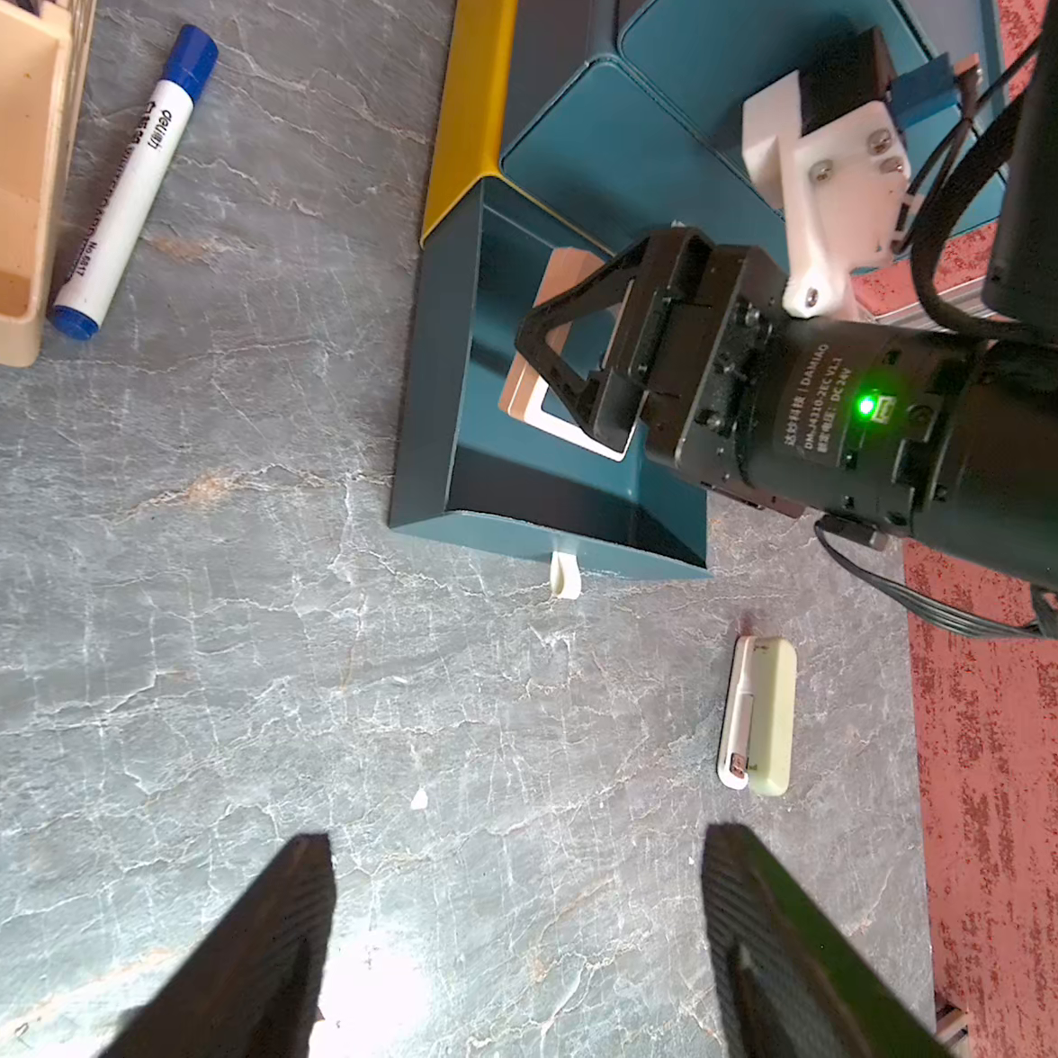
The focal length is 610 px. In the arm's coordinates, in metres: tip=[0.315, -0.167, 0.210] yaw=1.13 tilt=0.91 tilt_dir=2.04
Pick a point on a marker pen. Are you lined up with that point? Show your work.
Marker pen: at (85, 295)
Going straight down, the gripper lands at: (216, 729)
Offset right in the picture ≈ -0.063 m
Offset up in the picture ≈ 0.153 m
Picture right, in the arm's axes = (cos(yaw), sin(yaw)) = (cos(1.13), sin(1.13)) = (0.427, 0.904)
Picture up, in the arm's axes = (-sin(yaw), cos(yaw)) = (-0.904, 0.427)
Move = offset right · picture right + offset up · picture up = -0.063 · (0.427, 0.904) + 0.153 · (-0.904, 0.427) = (-0.165, 0.008) m
Goal = tip + move = (0.315, -0.167) + (-0.165, 0.008) = (0.150, -0.159) m
Length of the move = √((-0.165)² + 0.008²) = 0.165 m
Lined up (within 0.02 m)? 0.165 ≥ 0.02, so no
